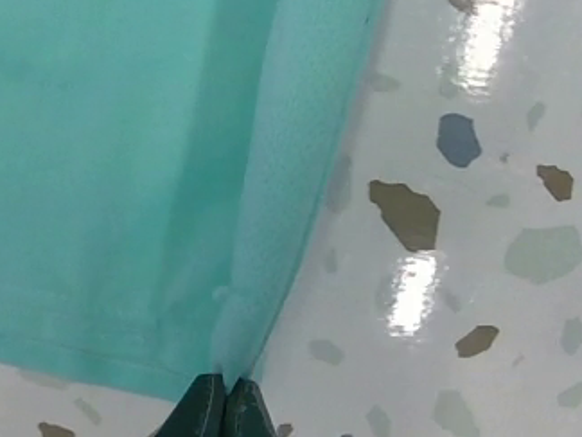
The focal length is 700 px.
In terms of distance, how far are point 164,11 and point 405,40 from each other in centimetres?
6.7

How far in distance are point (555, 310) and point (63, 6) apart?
0.17 metres

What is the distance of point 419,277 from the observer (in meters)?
0.21

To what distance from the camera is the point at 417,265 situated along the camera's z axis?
0.21m

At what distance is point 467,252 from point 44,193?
12.6 cm

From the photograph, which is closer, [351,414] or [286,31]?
[286,31]

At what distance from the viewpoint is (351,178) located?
8.08 inches

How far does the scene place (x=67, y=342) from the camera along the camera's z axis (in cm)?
21.1

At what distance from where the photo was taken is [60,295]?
0.681 feet

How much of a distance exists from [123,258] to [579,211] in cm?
13.5

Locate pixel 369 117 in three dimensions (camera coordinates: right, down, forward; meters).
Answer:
(0.022, -0.028, 0.202)

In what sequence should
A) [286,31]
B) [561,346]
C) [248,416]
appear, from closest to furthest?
[248,416], [286,31], [561,346]

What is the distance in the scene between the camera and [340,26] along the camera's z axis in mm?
193

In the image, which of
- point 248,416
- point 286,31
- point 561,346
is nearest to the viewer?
point 248,416

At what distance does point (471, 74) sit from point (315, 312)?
0.08 m

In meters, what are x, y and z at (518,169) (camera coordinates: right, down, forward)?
(0.066, -0.014, 0.206)

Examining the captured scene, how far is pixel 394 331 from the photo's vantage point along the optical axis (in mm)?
214

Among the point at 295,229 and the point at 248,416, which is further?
the point at 295,229

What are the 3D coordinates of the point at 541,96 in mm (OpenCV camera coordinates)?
(70, -34, 203)

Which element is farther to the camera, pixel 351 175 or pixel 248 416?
pixel 351 175

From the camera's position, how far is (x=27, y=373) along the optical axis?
21.3cm

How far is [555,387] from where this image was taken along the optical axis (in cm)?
21.9

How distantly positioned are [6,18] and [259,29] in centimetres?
7.0
